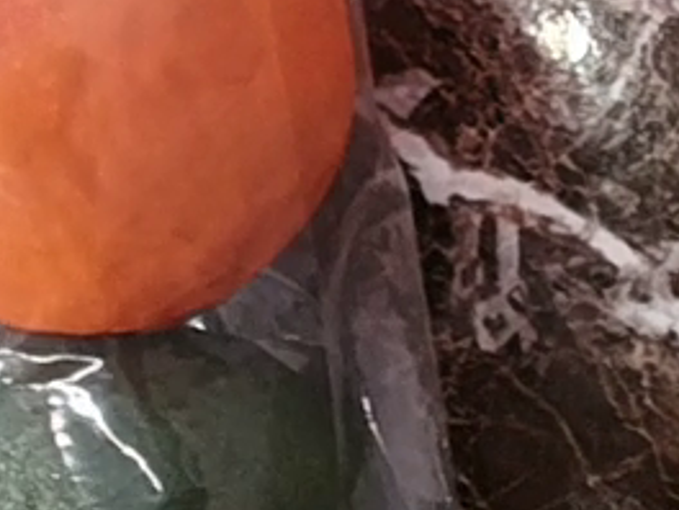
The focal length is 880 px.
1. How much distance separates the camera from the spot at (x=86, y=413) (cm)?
11.3 centimeters
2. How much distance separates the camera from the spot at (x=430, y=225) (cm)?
14.4 centimeters
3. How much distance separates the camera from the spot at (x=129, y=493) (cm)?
11.1 centimeters
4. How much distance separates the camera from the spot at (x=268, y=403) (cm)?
12.3 centimeters
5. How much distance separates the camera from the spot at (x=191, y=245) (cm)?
11.4 centimeters
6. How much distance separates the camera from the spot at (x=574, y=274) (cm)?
12.7 centimeters
